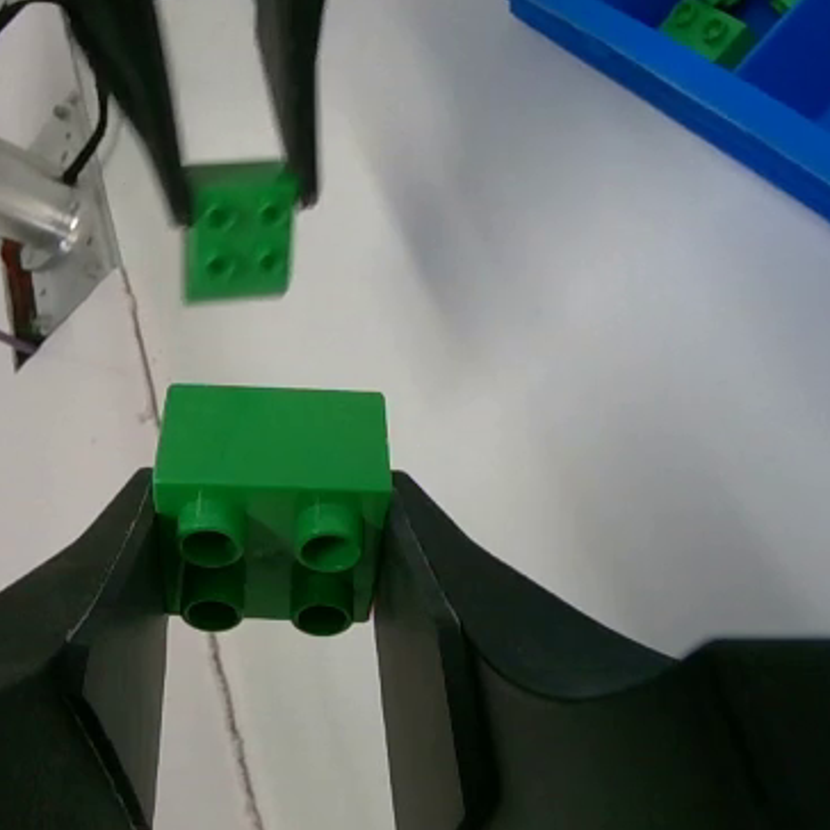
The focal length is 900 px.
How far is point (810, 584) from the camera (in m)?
0.287
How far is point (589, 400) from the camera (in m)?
0.356
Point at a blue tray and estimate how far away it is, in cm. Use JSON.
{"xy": [826, 58], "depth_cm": 29.6}
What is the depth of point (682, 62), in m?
0.275
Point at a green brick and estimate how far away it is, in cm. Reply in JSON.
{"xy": [274, 479], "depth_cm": 11.8}
